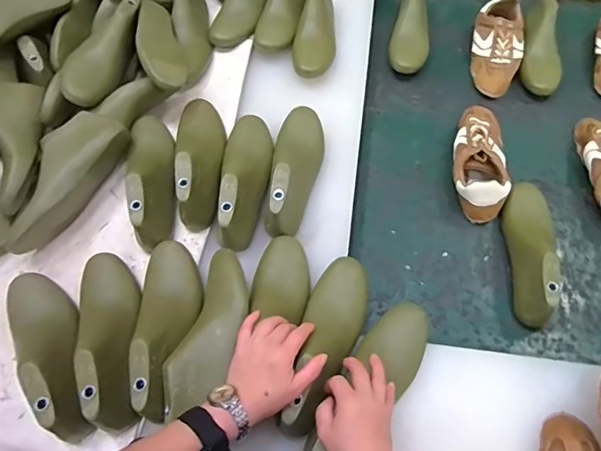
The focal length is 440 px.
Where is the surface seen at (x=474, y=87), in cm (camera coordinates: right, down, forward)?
(35.6, -28.1, 89.0)

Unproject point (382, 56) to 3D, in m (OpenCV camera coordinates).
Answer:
(0.174, -0.357, 0.933)

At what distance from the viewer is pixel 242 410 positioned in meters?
0.473

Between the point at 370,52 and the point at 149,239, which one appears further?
the point at 370,52

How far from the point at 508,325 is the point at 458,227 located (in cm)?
18.2

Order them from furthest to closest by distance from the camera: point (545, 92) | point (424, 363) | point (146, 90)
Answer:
point (545, 92) > point (146, 90) > point (424, 363)

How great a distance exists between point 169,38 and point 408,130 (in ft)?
1.572

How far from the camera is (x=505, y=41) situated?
0.882m

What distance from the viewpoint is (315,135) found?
763 millimetres

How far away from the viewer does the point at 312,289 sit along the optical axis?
63.6 centimetres

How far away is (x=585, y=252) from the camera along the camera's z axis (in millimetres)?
719

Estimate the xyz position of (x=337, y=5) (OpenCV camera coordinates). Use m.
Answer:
(0.081, -0.470, 0.949)

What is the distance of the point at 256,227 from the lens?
2.347ft

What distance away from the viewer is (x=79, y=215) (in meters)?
0.736

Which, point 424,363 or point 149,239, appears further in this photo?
point 149,239

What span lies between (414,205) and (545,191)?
23.7cm

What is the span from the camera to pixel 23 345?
58.1 cm

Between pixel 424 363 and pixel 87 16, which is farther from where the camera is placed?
pixel 87 16

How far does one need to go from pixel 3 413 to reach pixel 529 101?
40.15 inches

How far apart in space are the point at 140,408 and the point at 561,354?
1.928ft

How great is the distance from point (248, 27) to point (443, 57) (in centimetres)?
40.9

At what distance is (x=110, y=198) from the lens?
2.449 ft

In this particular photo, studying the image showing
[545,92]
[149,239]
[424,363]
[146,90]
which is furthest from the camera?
[545,92]
